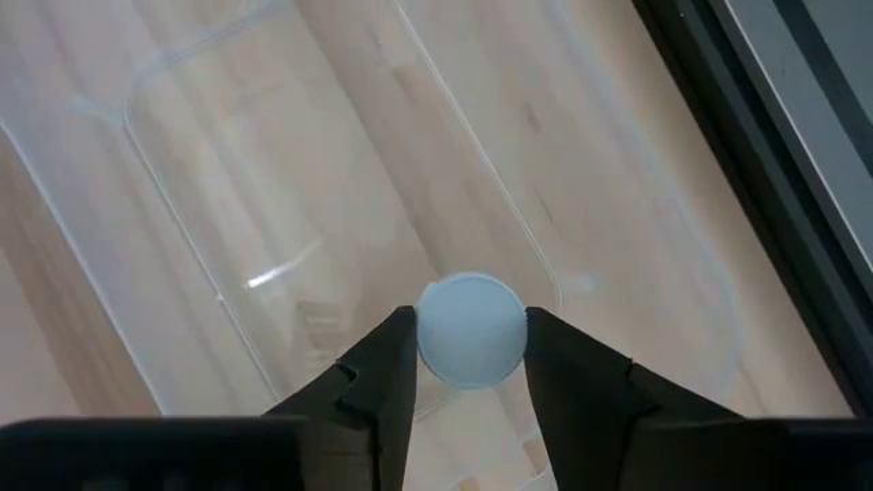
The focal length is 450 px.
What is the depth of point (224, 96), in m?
0.179
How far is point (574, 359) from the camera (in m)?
0.077
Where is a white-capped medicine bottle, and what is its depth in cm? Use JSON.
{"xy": [469, 332], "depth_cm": 10.3}
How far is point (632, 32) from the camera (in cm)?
19.4
